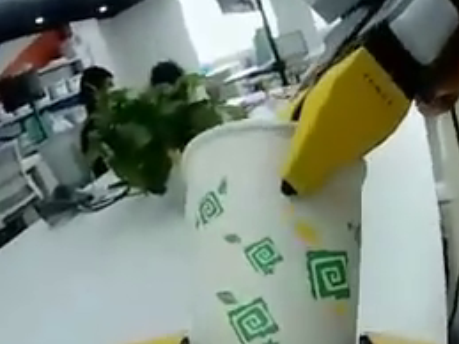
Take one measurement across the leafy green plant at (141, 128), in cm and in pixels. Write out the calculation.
True span ≈ 29.8 cm
Endpoints: (107, 166), (193, 73)
Apparent span = √((193 - 107)² + (166 - 73)²) = 127 px
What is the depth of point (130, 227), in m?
0.830
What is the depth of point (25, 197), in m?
2.580
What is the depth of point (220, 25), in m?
5.856
